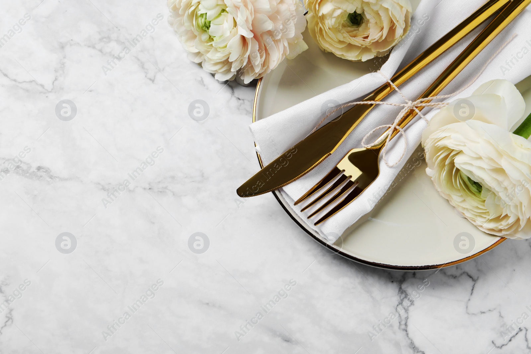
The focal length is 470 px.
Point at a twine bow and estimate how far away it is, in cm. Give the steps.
Position in the image: (407, 108)
Endpoints: (312, 132), (515, 36)
Apparent size = √((515 − 312)² + (132 − 36)²) = 225 px
True size ≈ 16.5 cm
Depth = focal length × true size ÷ apparent size = 470 × 16.5 ÷ 225 = 34.5 cm
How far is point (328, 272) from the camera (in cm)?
39.4
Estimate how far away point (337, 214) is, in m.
0.34
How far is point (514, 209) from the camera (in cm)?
30.3
